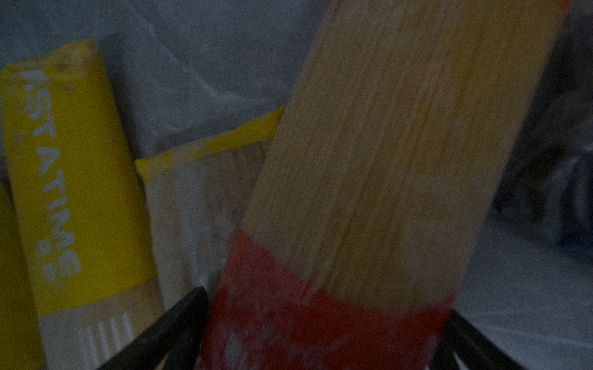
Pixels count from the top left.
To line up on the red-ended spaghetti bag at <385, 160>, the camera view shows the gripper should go up.
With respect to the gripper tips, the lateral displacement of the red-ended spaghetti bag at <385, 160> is 2.5 cm to the right.
